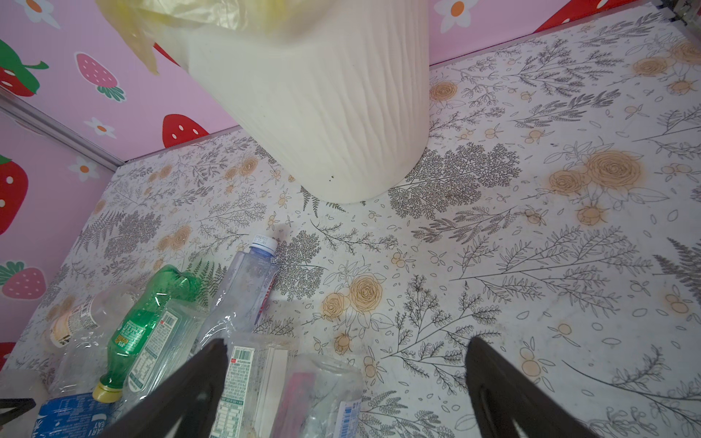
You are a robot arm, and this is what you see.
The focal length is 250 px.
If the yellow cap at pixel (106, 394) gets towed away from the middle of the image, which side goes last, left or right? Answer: Right
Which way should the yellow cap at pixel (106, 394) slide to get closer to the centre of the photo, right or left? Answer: Right
